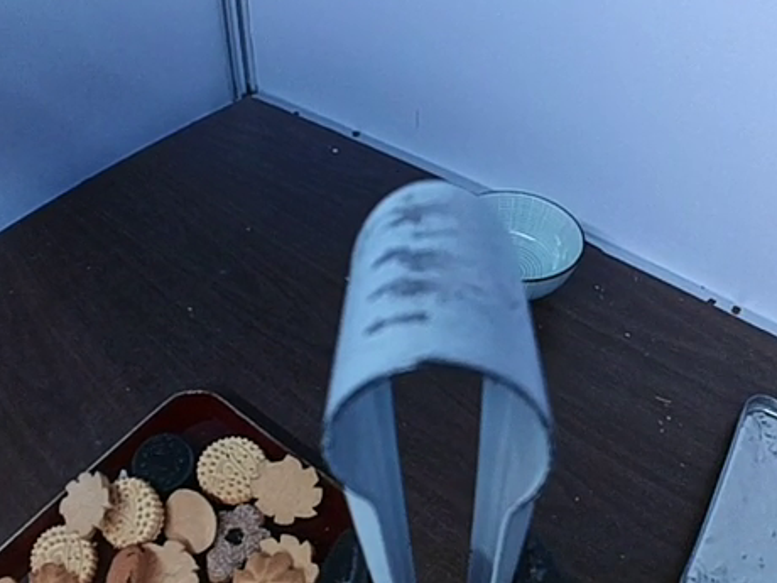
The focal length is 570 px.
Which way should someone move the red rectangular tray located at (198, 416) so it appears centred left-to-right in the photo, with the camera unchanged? right
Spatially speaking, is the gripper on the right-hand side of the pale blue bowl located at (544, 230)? Nope.
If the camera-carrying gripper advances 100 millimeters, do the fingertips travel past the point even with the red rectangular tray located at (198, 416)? Nope.
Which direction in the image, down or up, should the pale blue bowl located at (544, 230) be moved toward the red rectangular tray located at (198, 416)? down
